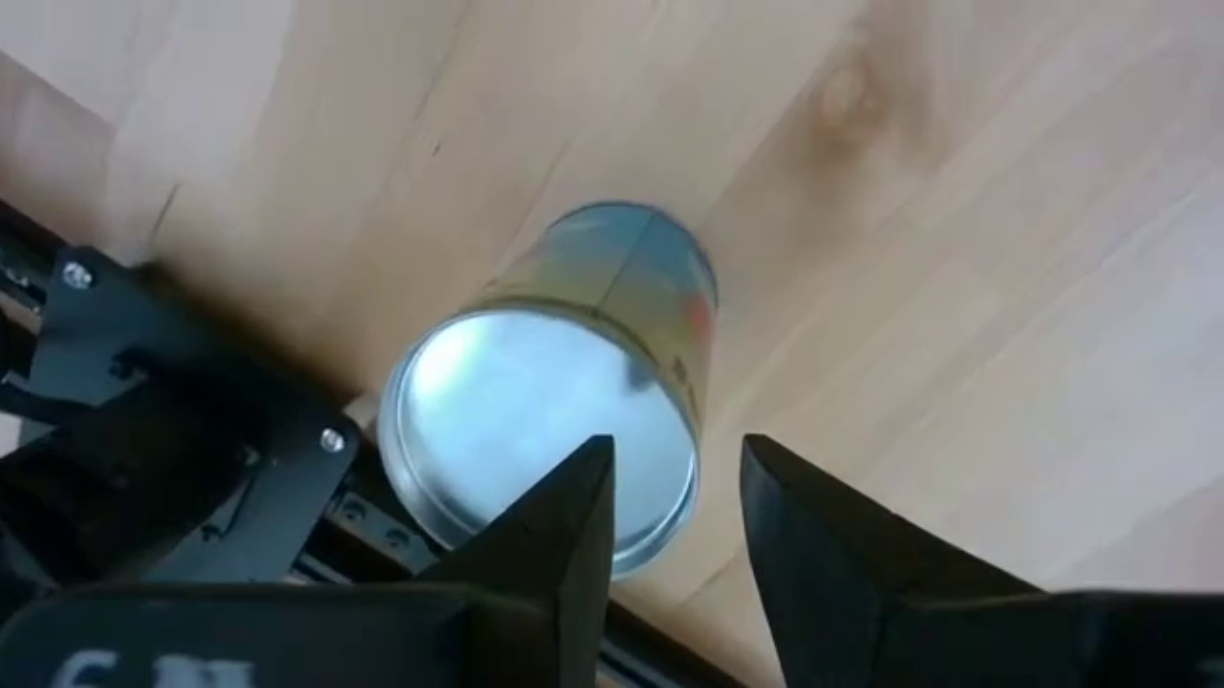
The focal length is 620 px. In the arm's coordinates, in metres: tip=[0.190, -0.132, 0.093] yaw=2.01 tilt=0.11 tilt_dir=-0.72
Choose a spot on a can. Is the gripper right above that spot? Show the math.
Can: pixel (559, 335)
Where the gripper would land: (676, 424)
Gap right in the image ≈ -0.023 m
Gap up in the image ≈ 0.014 m
Image right, in the arm's axes = (cos(yaw), sin(yaw)) = (cos(2.01), sin(2.01)) = (-0.425, 0.905)
Image up, in the arm's axes = (-sin(yaw), cos(yaw)) = (-0.905, -0.425)
Move = gap right * image right + gap up * image up = -0.023 * (-0.425, 0.905) + 0.014 * (-0.905, -0.425) = (-0.003, -0.027) m
New position = tip + move = (0.190, -0.132) + (-0.003, -0.027) = (0.187, -0.159) m
Distance to move = sqrt((-0.003)^2 + (-0.027)^2) = 0.027 m
Lined up (within 0.02 m)? 0.027 >= 0.02, so no
